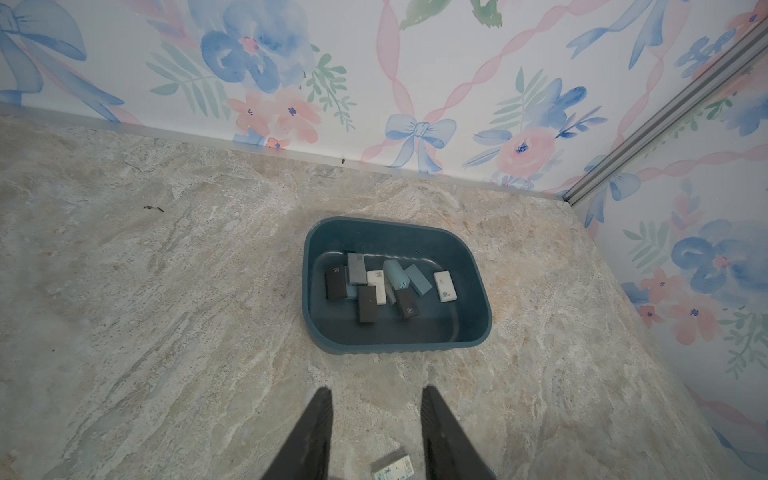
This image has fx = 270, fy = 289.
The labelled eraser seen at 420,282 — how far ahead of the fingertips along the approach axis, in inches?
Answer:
11.0 inches.
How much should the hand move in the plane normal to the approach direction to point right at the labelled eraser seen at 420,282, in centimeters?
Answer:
Right: 6.3 centimeters, then down: 14.8 centimeters.
